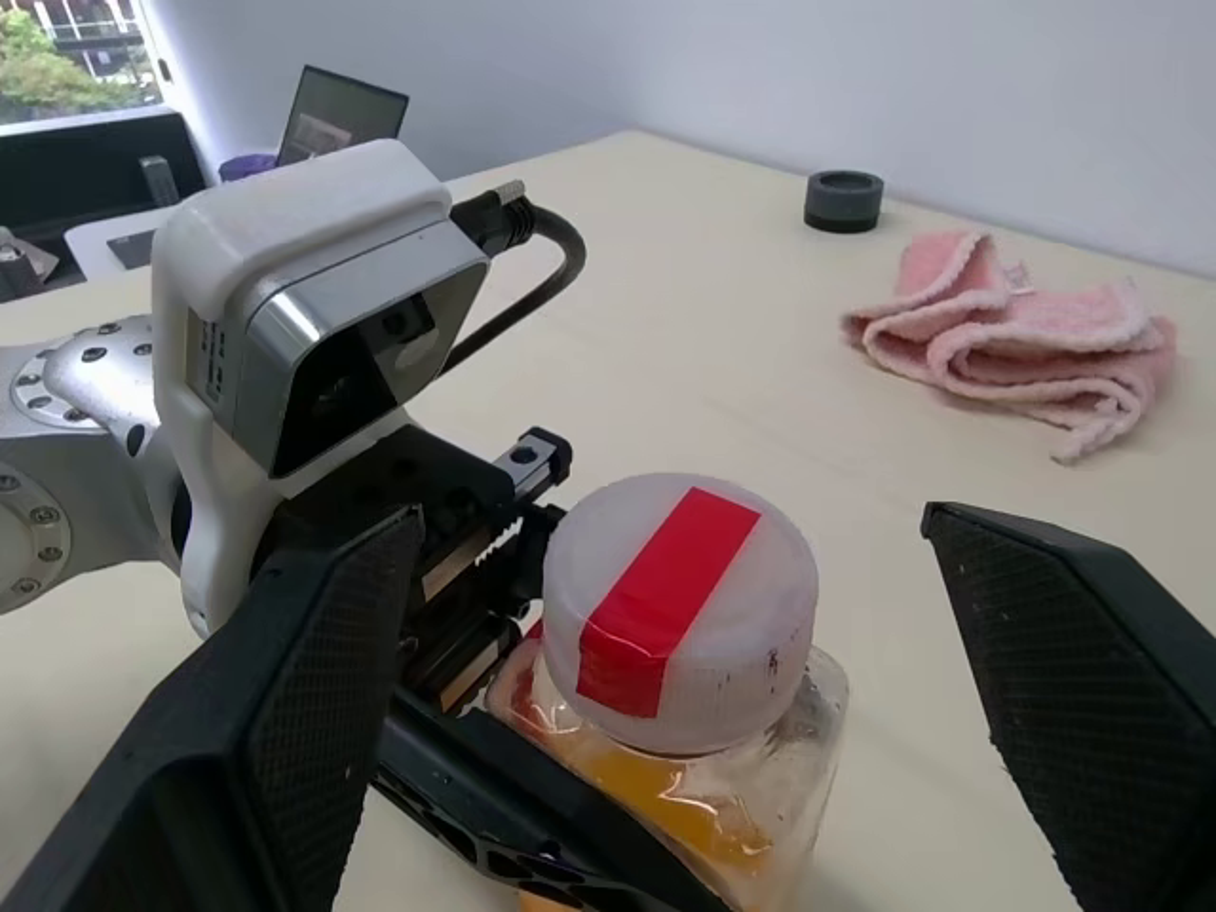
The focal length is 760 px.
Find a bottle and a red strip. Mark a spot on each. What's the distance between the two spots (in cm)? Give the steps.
Bottle: at (677, 684), depth ≈ 10.2 cm
Red strip: at (656, 599), depth ≈ 10.7 cm
Difference in the image plane ≈ 1.1 cm
Depth difference = 10.7 - 10.2 = 0.5 cm
Straight-line distance = √(difference in the image plane² + depth difference²) = √(1.1² + 0.5²) = 1.2 cm
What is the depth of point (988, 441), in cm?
40.0
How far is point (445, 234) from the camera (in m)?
0.128
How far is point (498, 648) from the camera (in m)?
0.175
